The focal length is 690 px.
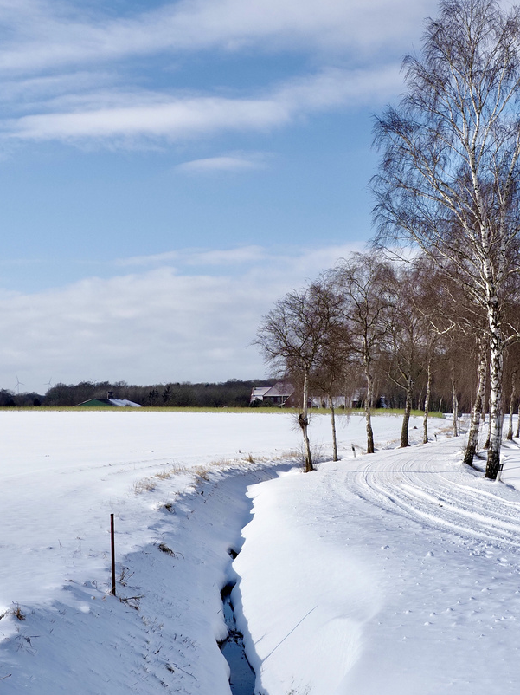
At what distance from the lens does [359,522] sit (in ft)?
45.2

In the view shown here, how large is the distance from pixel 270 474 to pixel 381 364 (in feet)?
45.1

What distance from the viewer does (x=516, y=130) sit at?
714 inches

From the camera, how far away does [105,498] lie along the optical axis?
18.6 metres

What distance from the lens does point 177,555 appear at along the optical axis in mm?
13700

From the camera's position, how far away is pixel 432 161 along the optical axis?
1881 centimetres

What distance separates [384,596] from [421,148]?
1354 centimetres

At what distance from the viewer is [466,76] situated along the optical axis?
18520 mm

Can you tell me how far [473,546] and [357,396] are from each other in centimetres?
4386

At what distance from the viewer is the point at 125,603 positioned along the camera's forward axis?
10311 mm

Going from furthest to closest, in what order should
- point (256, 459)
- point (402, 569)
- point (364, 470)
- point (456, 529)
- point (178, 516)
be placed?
point (256, 459) > point (364, 470) > point (178, 516) > point (456, 529) > point (402, 569)

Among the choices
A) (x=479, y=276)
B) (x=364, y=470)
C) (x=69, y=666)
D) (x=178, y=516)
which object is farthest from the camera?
(x=364, y=470)

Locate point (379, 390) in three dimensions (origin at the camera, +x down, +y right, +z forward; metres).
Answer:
(3.93, 10.93, 62.97)

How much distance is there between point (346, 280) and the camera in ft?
114

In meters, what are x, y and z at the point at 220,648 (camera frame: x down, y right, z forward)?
(4.67, -0.62, 10.69)

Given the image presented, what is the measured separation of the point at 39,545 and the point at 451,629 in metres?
8.21

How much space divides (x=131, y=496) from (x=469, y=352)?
59.6 ft

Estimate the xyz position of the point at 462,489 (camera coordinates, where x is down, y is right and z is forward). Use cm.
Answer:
(371, 531, 1791)

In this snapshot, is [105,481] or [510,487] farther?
[105,481]

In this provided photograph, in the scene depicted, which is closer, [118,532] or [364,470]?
[118,532]

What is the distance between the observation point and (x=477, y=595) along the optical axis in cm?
821

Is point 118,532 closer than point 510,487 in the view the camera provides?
Yes

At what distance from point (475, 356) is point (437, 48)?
653 inches
